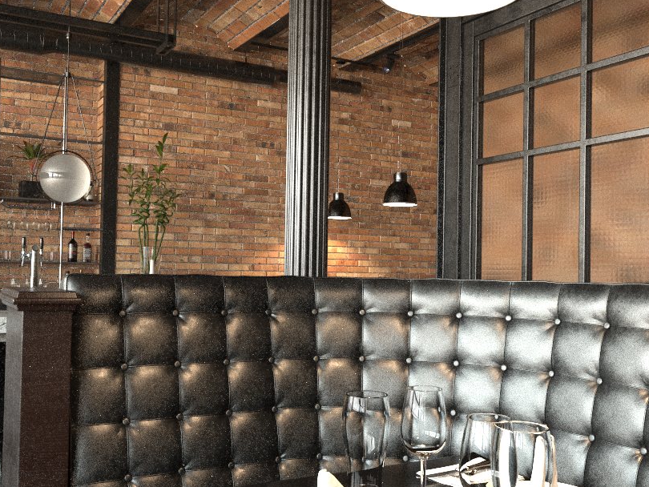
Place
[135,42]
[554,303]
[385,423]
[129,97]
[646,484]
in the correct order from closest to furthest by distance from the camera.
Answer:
[385,423], [646,484], [554,303], [135,42], [129,97]

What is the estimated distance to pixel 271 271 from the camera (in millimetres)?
7535

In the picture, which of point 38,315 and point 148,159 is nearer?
point 38,315

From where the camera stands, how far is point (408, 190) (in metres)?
5.75

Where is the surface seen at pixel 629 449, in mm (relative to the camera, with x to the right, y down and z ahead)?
(881, 596, 2057)

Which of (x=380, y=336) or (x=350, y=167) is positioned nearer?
(x=380, y=336)

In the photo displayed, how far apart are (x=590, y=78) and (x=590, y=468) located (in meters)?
1.56

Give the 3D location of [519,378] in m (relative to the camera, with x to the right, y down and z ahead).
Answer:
(0.66, 0.46, 2.41)

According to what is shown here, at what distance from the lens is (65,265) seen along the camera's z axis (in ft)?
22.5

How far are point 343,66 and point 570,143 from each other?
5.26 meters

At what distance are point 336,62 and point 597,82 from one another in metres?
4.88

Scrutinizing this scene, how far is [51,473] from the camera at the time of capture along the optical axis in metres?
2.09

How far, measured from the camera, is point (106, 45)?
21.2 ft

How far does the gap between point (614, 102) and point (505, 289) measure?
90 centimetres

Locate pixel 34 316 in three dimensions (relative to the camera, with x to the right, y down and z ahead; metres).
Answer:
(-0.85, 0.22, 2.08)

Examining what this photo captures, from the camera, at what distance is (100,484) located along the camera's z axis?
85.5 inches

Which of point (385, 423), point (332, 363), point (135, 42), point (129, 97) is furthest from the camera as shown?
point (129, 97)

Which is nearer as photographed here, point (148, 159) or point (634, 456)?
point (634, 456)

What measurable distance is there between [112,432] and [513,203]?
1.99 meters

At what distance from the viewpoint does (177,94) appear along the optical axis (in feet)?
23.2

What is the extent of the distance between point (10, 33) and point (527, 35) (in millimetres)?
4655

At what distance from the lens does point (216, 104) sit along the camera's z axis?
23.8 ft

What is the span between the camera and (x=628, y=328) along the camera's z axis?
215 cm
